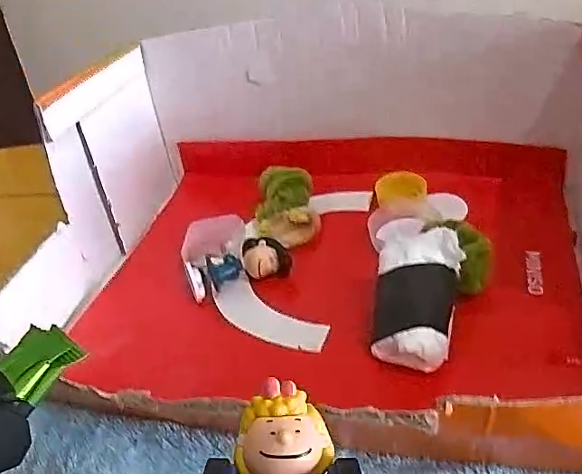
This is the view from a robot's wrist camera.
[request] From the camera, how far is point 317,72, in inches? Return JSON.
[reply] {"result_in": 13}
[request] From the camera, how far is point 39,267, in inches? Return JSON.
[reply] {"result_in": 10}
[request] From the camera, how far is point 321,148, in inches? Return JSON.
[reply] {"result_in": 14}
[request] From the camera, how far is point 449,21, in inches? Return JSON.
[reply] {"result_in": 11}
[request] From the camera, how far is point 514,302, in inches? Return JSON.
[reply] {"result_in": 10}
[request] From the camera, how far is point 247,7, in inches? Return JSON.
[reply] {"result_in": 49}
